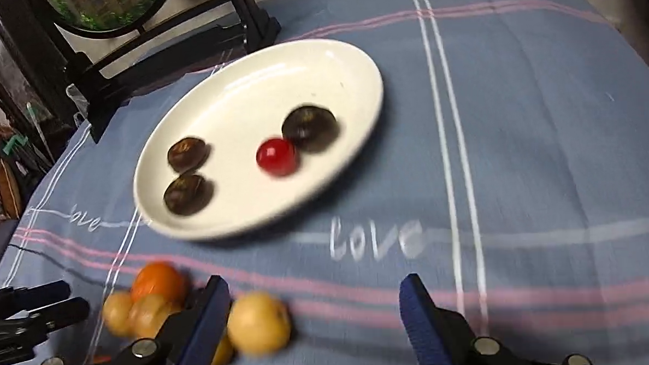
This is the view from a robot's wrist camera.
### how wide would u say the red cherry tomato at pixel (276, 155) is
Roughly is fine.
Approx. 3 cm.

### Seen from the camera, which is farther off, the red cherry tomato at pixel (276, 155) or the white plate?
The white plate.

